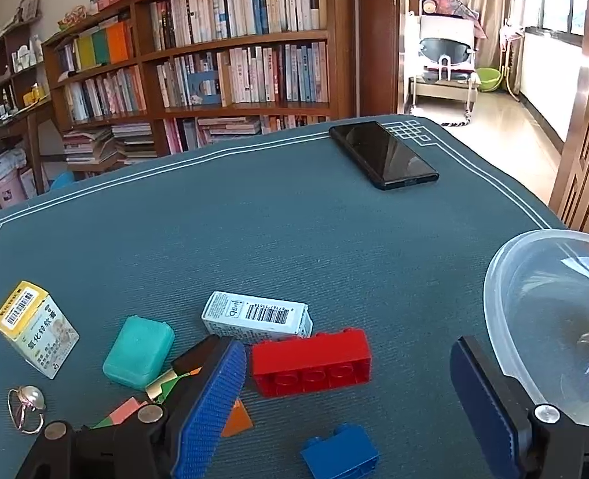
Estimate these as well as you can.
Query: Is the separation between point (x=163, y=465) and the camera under 0.13 m? True or false?
Result: True
Query: How far away from the viewer does point (x=142, y=290) sit, in metres? Leave out the unit.
Result: 0.275
Query: Along the viewing direction, how far away is point (x=113, y=75), in metres? Leave out the unit.
Result: 1.380
Query: I'm trying to tell which is farther from the camera, point (x=450, y=245) or point (x=361, y=42).
Result: point (x=361, y=42)
Query: Work out whether point (x=141, y=91) or point (x=575, y=203) is the more distant one.
Result: point (x=141, y=91)
Query: Using depth, how far is point (x=575, y=203) from point (x=450, y=245), in metres? Leave out the unit.
Result: 0.946
